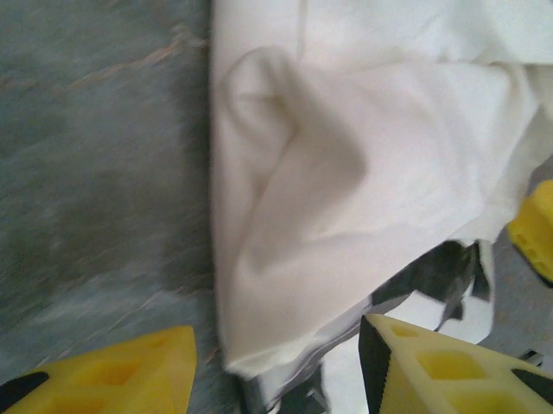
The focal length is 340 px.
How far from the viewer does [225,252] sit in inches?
4.81

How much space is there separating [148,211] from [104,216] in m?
0.01

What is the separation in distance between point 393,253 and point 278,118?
2.60 inches

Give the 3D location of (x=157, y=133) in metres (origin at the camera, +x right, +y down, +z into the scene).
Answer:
(-0.038, -0.025, 0.112)

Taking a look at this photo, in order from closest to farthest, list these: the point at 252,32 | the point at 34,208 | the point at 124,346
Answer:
the point at 124,346 < the point at 34,208 < the point at 252,32

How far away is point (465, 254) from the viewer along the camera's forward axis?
20.0 cm

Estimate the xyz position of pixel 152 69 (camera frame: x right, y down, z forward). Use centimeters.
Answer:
(-3.8, -4.4, 10.6)

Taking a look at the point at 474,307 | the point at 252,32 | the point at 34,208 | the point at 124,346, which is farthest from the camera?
the point at 474,307

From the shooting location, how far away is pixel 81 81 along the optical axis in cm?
9.6

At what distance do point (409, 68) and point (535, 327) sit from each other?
0.55m

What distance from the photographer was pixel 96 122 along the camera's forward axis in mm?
100

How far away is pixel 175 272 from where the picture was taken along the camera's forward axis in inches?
5.02

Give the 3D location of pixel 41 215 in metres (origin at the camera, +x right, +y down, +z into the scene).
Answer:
(-0.067, 0.002, 0.097)

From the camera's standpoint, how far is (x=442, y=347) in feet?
0.23

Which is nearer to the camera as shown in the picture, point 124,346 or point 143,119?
point 124,346

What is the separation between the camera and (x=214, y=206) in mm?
124

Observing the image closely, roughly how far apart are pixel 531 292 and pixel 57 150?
55.2 cm

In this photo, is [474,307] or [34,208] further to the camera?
[474,307]

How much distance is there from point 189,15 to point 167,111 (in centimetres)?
3.2

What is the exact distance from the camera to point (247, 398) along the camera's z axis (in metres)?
0.14

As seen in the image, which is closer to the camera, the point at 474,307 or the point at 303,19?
the point at 303,19

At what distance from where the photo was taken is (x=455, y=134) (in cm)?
13.5

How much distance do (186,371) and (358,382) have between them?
0.14 meters
